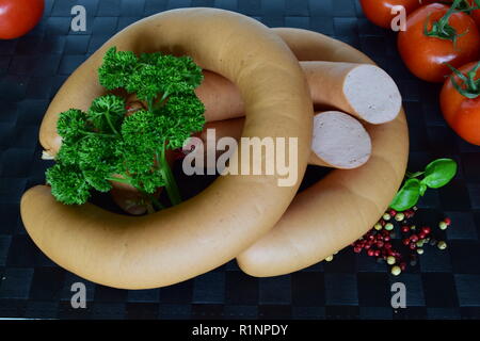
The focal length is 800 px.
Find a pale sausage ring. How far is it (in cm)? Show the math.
Location: (213, 207)
Endpoints: (92, 279), (275, 34)
Apparent size = sqrt((275 - 92)^2 + (279 - 34)^2) = 306 px
Real size: about 17.8 cm
Distance = focal length * real size / apparent size = 800 * 17.8 / 306 = 46.5 cm
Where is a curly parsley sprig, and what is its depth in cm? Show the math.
Location: (133, 134)
Endpoints: (61, 200), (191, 60)
Apparent size = sqrt((191 - 61)^2 + (200 - 60)^2) = 191 px
Real size: about 11.0 cm
Distance = focal length * real size / apparent size = 800 * 11.0 / 191 = 46.1 cm
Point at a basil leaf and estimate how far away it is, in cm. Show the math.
Location: (406, 195)
Endpoints: (396, 210), (418, 180)
Apparent size = sqrt((418 - 396)^2 + (210 - 180)^2) = 37 px
Real size: about 2.4 cm
Distance = focal length * real size / apparent size = 800 * 2.4 / 37 = 51.9 cm
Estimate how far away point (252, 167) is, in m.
0.455
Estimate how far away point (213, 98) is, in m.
0.527
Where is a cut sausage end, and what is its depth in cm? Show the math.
Location: (372, 94)
Endpoints: (352, 69), (394, 118)
Apparent size = sqrt((394 - 352)^2 + (118 - 69)^2) = 65 px
Real size: about 4.1 cm
Distance = focal length * real size / apparent size = 800 * 4.1 / 65 = 50.5 cm
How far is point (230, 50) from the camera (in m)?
0.498
